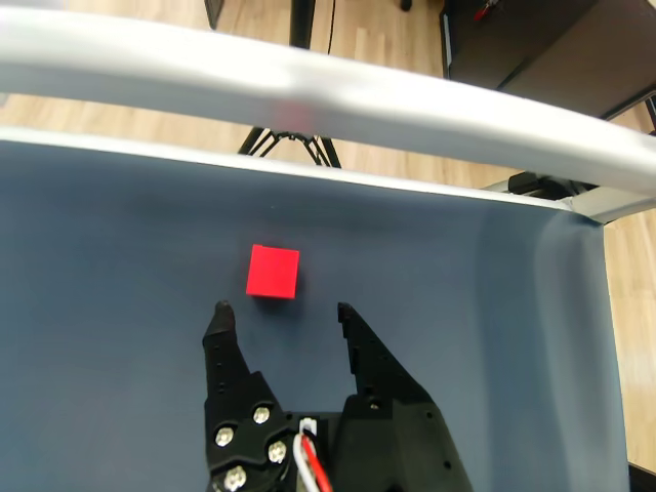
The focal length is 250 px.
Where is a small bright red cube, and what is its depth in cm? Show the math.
Pixel: (272, 279)
Opposite edges: (270, 296), (276, 249)
Span in pixels = sqrt((276 - 270)**2 + (296 - 249)**2) = 47 px
True span ~ 3.0 cm
Distance = focal length * true span / span in pixels = 250 * 3.0 / 47 = 16.0 cm
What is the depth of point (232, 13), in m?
1.086
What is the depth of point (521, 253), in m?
0.228
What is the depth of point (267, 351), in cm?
17.8
